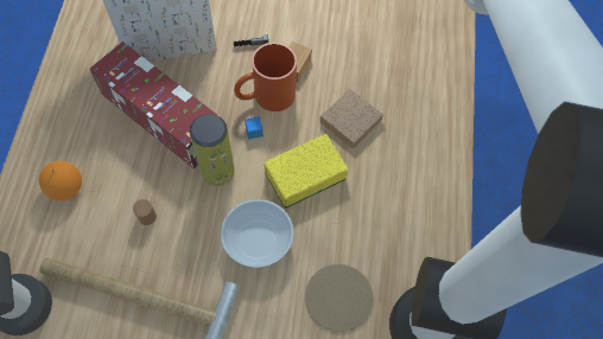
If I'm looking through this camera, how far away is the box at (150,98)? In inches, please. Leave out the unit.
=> 35.9
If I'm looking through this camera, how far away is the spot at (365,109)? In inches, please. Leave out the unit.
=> 38.5
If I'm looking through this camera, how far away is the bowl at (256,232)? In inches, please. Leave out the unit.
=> 35.1
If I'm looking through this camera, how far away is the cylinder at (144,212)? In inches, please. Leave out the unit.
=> 34.2
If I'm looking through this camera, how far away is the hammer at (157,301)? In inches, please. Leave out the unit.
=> 32.2
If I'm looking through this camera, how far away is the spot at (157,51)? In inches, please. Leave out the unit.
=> 39.9
